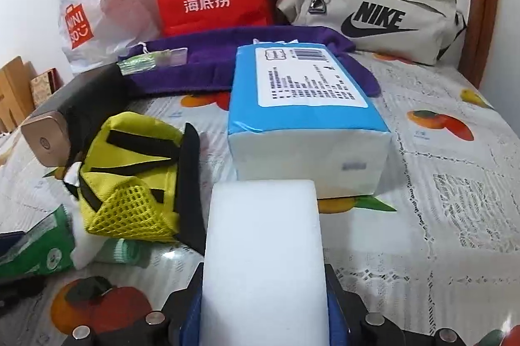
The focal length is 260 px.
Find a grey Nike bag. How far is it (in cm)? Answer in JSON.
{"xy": [388, 16], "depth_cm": 31.9}
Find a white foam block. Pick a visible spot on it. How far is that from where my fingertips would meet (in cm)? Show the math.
Where the fingertips would meet: pixel (267, 274), depth ≈ 12.9 cm
White foam block: pixel (263, 284), depth ≈ 9.3 cm
Forward = object depth − fingertip depth = 9.3 − 12.9 = -3.6 cm
Right of the fingertips ≈ -0.2 cm
Down from the fingertips ≈ -0.6 cm
Distance = √(forward² + right² + down²) = √((-3.6)² + (-0.2)² + (-0.6)²) = 3.7 cm
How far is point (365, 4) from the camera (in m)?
0.317
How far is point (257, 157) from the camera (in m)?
0.134
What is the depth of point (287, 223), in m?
0.108
